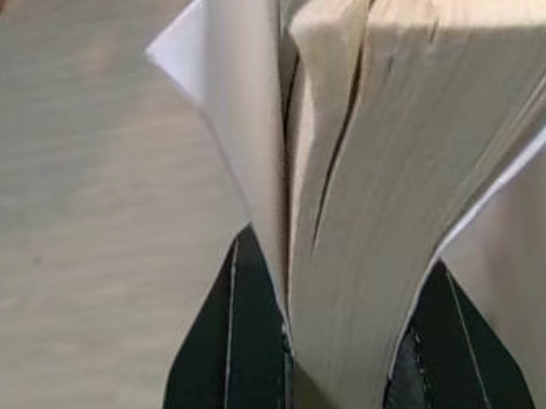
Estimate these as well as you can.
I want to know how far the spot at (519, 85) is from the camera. It's about 60 mm away.
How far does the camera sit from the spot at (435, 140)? Close to 61 mm.
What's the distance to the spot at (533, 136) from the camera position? Looks like 62 mm.
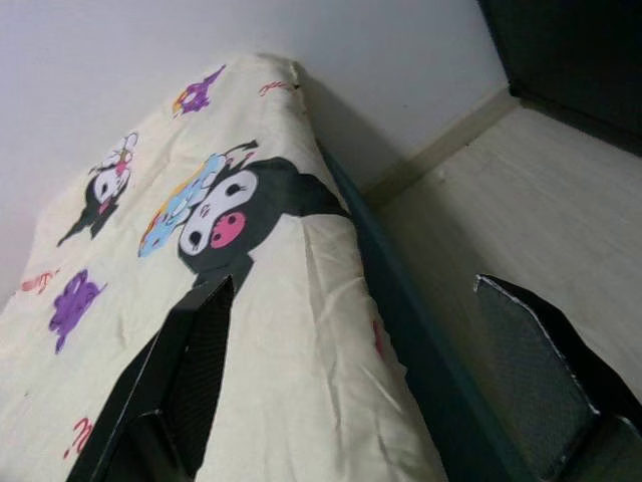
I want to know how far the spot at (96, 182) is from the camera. It's about 783 mm away.
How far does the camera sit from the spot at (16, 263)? Close to 945 mm.
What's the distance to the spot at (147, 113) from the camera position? Looks like 804 mm.
